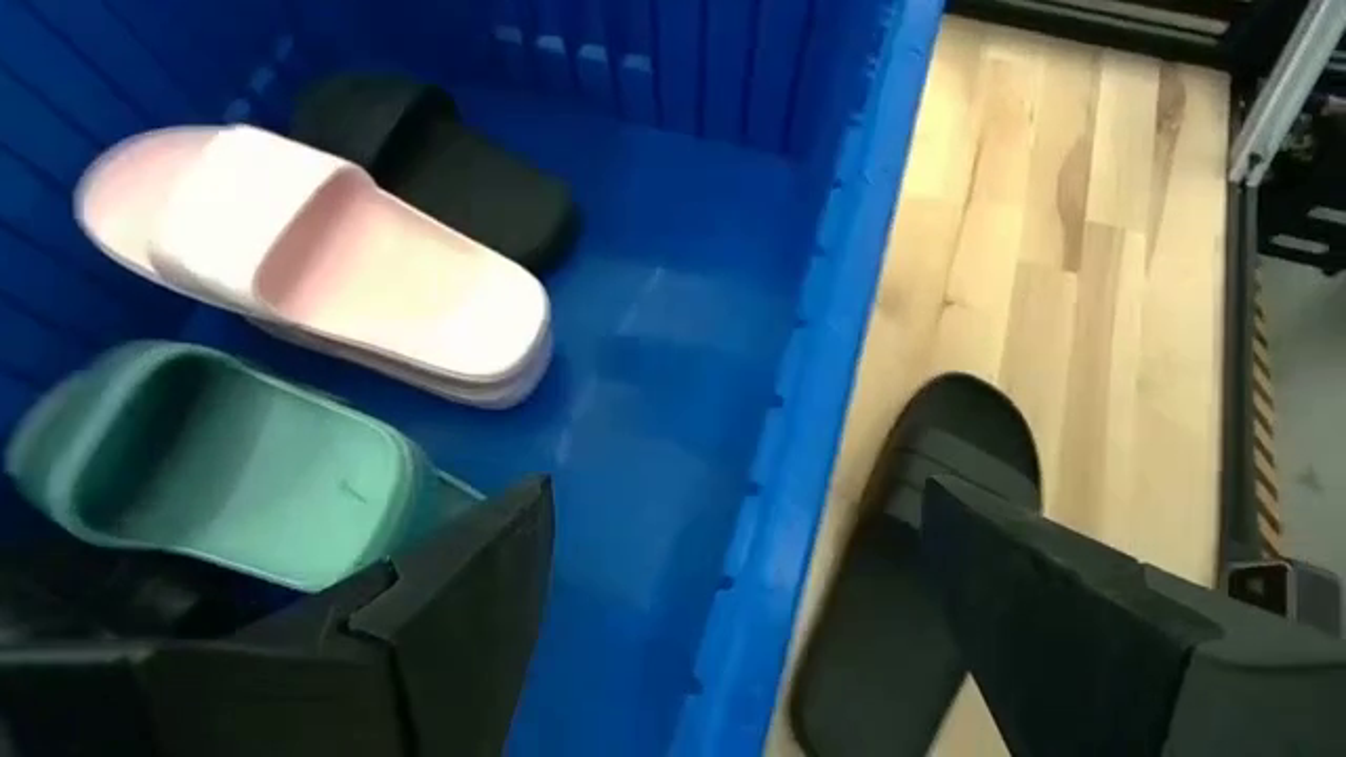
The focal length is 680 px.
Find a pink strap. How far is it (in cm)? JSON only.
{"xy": [255, 177], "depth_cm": 35.5}
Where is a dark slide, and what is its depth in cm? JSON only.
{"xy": [371, 116], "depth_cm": 45.0}
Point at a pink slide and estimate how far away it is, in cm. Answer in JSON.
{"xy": [236, 213], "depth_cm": 34.6}
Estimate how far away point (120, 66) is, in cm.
37.5
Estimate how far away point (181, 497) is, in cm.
32.6
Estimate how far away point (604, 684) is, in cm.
37.9
